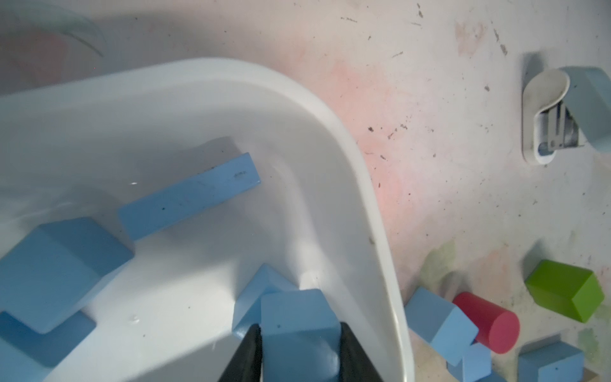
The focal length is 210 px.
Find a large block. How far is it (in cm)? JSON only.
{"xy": [56, 265], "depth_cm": 8.4}
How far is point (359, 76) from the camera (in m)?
0.138
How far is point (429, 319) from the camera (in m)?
0.146
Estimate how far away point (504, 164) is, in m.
0.175
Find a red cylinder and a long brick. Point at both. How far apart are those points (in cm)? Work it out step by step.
Red cylinder: pixel (486, 323), depth ~ 15.0 cm
Long brick: pixel (189, 195), depth ~ 9.5 cm
Difference in the image plane ~ 19.9 cm
Depth difference = 15.0 - 9.5 = 5.5 cm
Distance = sqrt(difference in the image plane**2 + depth difference**2) = sqrt(19.9**2 + 5.5**2) = 20.6 cm
